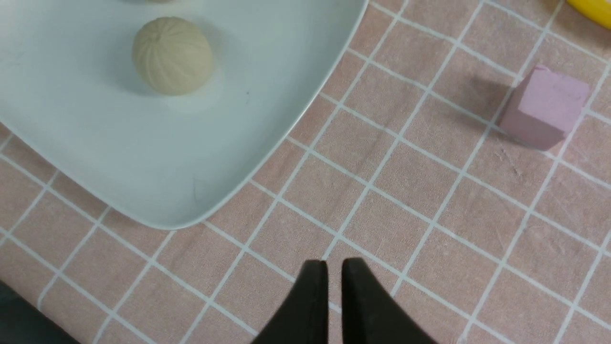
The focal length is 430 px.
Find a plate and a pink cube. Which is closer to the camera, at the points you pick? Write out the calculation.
Plate: pixel (162, 153), depth: about 30.1 cm
Pink cube: pixel (550, 94), depth: about 26.3 cm
Depths: 26.3 < 30.1
Answer: pink cube
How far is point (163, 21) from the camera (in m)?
0.285
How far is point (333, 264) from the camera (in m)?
0.281
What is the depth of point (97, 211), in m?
0.298
